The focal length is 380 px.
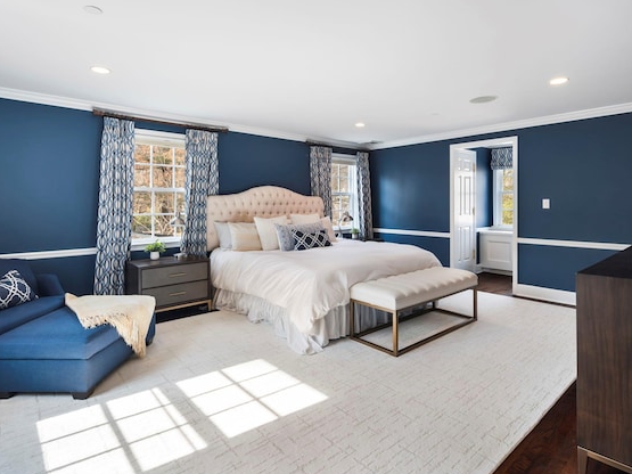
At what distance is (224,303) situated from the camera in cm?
472

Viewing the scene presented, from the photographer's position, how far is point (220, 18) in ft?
7.66

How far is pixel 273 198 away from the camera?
5.69 meters

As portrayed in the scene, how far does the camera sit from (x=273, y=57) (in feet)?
9.60

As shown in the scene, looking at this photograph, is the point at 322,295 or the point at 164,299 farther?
the point at 164,299

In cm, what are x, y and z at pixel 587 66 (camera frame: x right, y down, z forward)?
(221, -139, 313)

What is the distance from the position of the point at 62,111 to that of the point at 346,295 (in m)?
3.52

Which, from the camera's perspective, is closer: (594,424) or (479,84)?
(594,424)

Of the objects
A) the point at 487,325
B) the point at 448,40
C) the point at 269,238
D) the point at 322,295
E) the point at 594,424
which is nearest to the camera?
the point at 594,424

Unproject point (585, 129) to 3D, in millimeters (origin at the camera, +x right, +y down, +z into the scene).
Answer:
(3311, -1319, 4713)

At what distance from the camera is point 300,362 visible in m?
3.14

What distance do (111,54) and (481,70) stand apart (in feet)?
9.63

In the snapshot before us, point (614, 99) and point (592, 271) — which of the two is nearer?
point (592, 271)

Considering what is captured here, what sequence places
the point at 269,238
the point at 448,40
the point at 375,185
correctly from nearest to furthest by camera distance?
the point at 448,40, the point at 269,238, the point at 375,185

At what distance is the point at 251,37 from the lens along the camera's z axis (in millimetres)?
2577

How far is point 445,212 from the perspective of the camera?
6267mm

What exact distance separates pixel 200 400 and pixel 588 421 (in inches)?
84.9

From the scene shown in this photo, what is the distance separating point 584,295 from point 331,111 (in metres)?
3.56

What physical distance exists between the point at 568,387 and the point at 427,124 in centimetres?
383

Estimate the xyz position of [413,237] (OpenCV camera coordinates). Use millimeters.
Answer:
(1734, 11, 6774)

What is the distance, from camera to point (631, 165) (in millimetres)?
4421

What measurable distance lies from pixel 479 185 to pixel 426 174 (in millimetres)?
1200

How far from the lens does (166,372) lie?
297 centimetres
